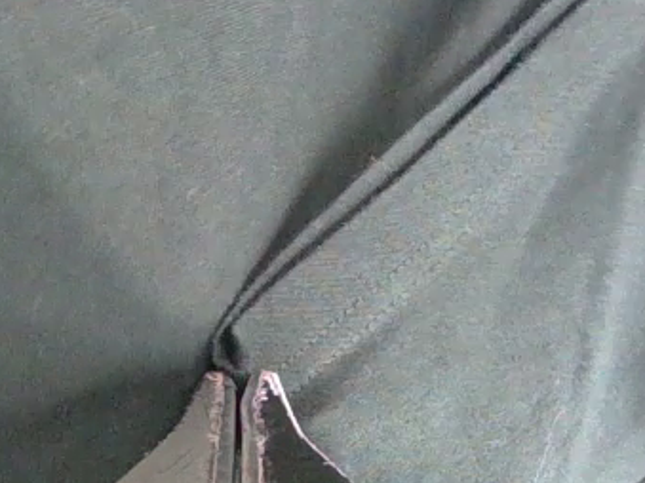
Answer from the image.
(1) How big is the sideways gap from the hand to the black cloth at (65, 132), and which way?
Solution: Left 27 millimeters
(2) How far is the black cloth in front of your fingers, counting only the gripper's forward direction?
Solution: 10 millimeters
